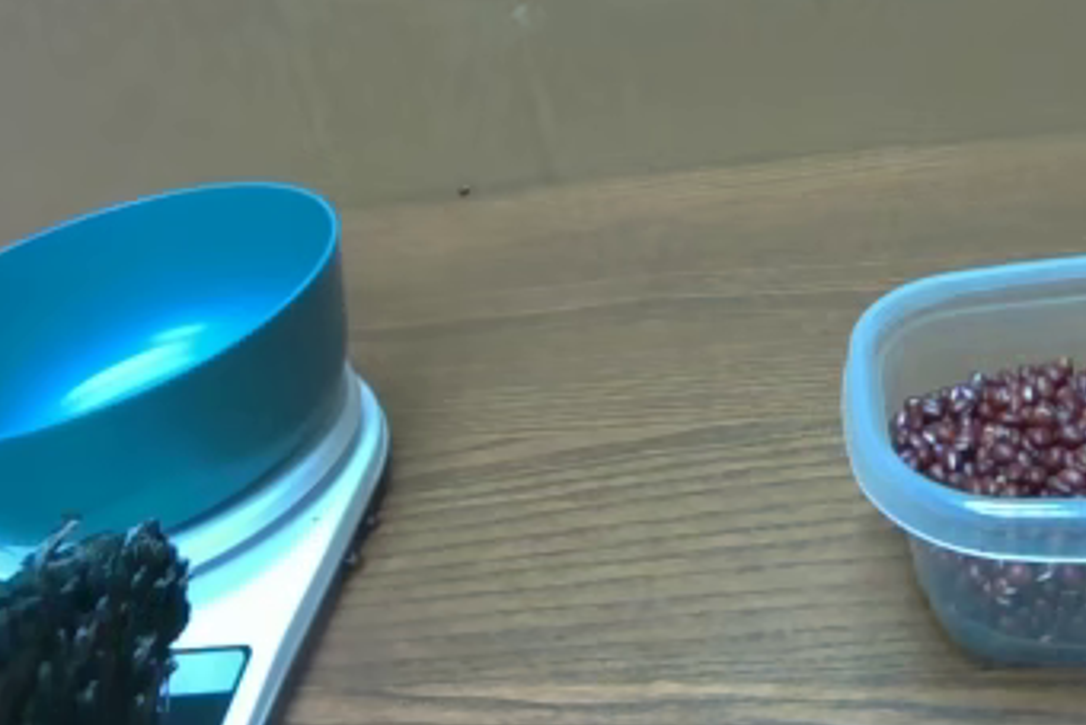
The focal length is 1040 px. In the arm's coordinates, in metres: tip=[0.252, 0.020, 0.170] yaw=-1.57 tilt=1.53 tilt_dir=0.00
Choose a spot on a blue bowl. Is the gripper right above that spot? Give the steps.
Blue bowl: at (97, 365)
Going straight down, the gripper lands: below the picture
Error right in the picture ≈ -0.267 m
Error up in the picture ≈ 0.278 m
Picture right, in the arm's axes = (cos(yaw), sin(yaw)) = (cos(-1.57), sin(-1.57)) = (0.001, -1.000)
Picture up, in the arm's axes = (-sin(yaw), cos(yaw)) = (1.000, 0.001)
Move = error right * picture right + error up * picture up = -0.267 * (0.001, -1.000) + 0.278 * (1.000, 0.001) = (0.278, 0.267) m
Goal = tip + move = (0.252, 0.020) + (0.278, 0.267) = (0.530, 0.287) m
Distance to move = sqrt(0.278^2 + 0.267^2) = 0.385 m
Lined up (within 0.02 m)? 0.385 >= 0.02, so no
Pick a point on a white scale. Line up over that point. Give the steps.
White scale: at (269, 602)
Going straight down, the gripper lands: below the picture
Error right in the picture ≈ -0.160 m
Error up in the picture ≈ 0.168 m
Picture right, in the arm's axes = (cos(yaw), sin(yaw)) = (cos(-1.57), sin(-1.57)) = (0.001, -1.000)
Picture up, in the arm's axes = (-sin(yaw), cos(yaw)) = (1.000, 0.001)
Move = error right * picture right + error up * picture up = -0.160 * (0.001, -1.000) + 0.168 * (1.000, 0.001) = (0.168, 0.160) m
Goal = tip + move = (0.252, 0.020) + (0.168, 0.160) = (0.420, 0.180) m
Distance to move = sqrt(0.168^2 + 0.160^2) = 0.232 m
Lined up to begin with (within 0.02 m)? 0.232 >= 0.02, so no
